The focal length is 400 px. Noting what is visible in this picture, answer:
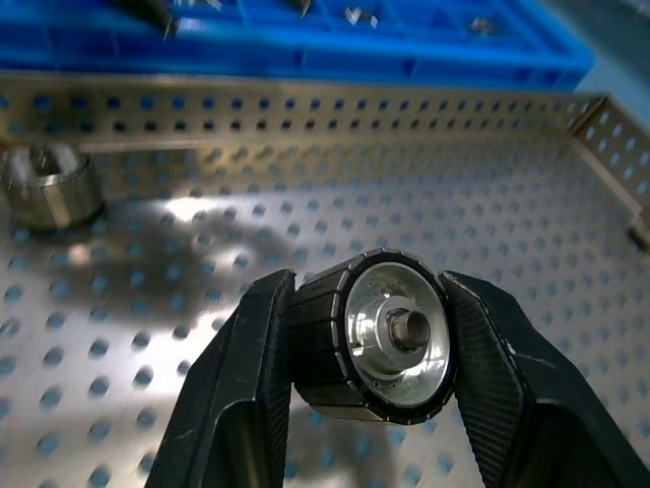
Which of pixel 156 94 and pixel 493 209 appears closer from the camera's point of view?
pixel 156 94

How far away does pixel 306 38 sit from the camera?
203 mm

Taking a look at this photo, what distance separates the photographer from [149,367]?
151 millimetres

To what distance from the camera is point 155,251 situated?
0.589ft

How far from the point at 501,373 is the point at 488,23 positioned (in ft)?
1.136

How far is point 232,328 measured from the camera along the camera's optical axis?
73mm

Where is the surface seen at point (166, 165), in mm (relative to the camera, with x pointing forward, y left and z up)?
(206, 80, 41)

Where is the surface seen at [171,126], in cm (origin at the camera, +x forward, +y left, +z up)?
(21.0, 7.9, 6.2)

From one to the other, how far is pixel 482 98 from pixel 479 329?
9.24 inches

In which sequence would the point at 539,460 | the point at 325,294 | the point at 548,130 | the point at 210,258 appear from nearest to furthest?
the point at 539,460, the point at 325,294, the point at 210,258, the point at 548,130

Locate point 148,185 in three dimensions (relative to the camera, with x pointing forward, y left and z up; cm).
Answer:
(19.7, 8.5, 2.9)

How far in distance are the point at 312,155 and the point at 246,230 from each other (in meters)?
0.068

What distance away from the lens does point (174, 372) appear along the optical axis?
152 mm

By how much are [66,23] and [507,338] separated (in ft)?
0.653

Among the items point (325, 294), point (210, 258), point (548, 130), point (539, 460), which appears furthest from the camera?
point (548, 130)

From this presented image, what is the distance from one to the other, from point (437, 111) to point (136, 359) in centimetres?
22.6

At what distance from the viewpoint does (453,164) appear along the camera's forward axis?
0.866ft

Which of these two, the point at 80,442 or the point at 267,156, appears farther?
the point at 267,156

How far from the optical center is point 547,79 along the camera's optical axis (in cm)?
27.0

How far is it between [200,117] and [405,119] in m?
0.128

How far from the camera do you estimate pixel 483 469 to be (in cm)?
7.2

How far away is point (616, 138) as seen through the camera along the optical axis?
11.81 inches

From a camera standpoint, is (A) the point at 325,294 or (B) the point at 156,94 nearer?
(A) the point at 325,294
